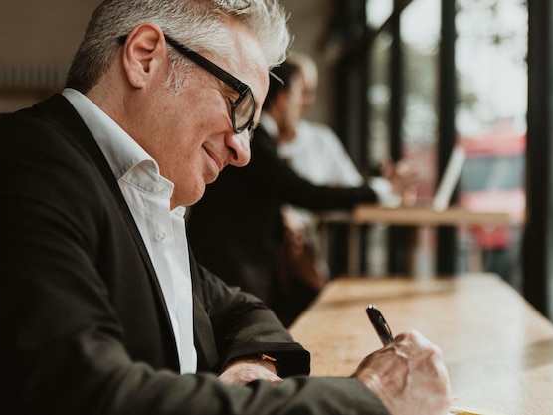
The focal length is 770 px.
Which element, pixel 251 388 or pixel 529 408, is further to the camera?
pixel 529 408

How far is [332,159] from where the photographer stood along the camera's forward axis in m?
4.73

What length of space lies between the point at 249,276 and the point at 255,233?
155 mm

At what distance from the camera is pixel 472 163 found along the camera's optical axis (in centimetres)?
390

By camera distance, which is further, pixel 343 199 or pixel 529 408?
pixel 343 199

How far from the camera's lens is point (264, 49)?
1.27 metres

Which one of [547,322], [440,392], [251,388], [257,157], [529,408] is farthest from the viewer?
[257,157]

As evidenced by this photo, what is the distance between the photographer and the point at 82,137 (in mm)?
1031

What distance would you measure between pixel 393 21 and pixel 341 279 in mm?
1818

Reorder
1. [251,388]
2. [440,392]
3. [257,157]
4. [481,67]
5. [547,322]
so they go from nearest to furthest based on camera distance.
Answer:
[251,388], [440,392], [547,322], [257,157], [481,67]

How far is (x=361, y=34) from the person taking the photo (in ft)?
20.0

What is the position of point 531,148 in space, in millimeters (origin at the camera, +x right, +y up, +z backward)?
(851, 196, -2577)

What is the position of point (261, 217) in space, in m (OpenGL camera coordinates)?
(-0.06, -0.04, -2.78)

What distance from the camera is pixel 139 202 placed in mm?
1105

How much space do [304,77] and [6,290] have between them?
2784mm

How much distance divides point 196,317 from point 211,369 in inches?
3.6

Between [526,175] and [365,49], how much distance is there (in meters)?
3.33

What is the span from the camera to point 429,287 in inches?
113

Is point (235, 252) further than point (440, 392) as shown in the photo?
Yes

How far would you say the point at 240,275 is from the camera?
273 cm

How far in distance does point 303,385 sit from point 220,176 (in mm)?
1867

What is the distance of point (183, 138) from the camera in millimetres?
1154

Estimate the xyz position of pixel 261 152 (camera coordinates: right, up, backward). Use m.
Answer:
(-0.05, 0.19, -2.70)
